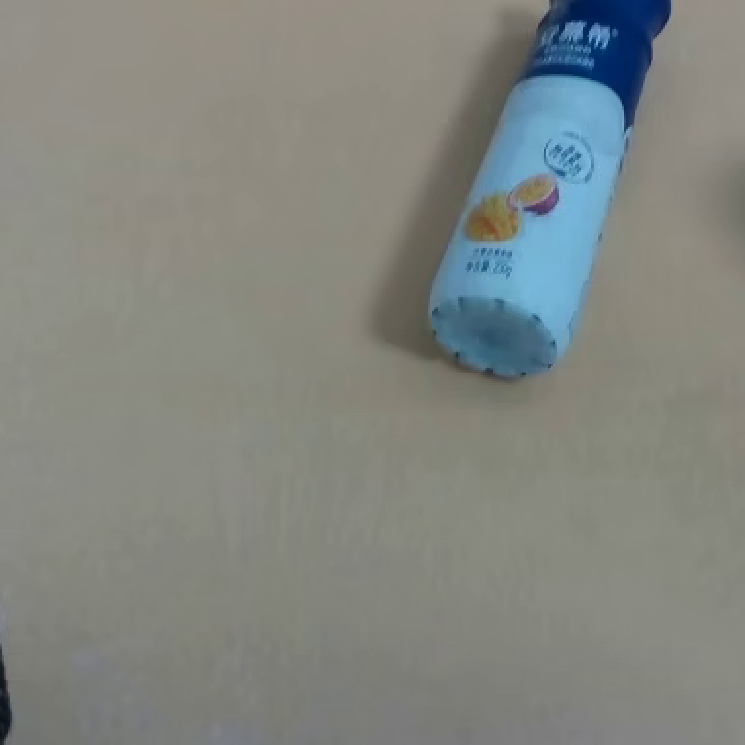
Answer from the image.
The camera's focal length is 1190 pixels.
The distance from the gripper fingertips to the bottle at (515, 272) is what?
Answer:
27.0 centimetres.
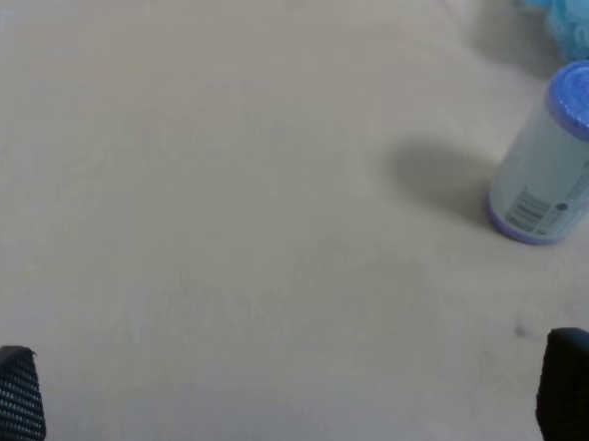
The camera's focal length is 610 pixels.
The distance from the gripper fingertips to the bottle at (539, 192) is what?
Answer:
32.1 centimetres.
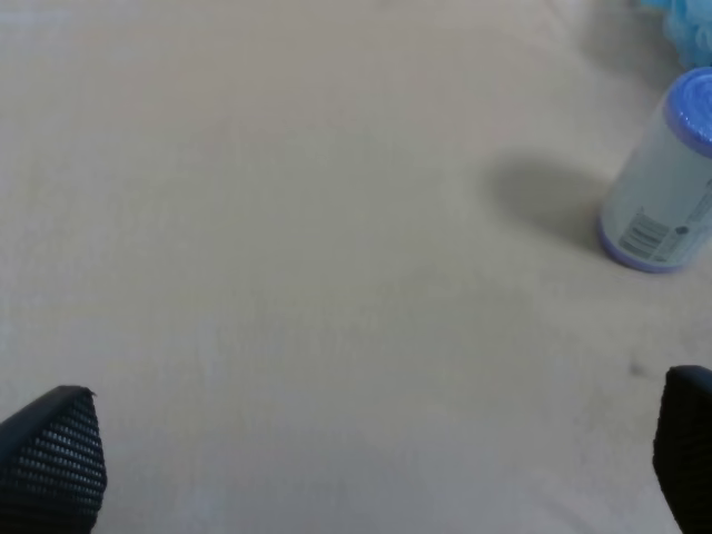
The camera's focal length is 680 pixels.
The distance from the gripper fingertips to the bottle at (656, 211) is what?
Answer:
32.0 centimetres.
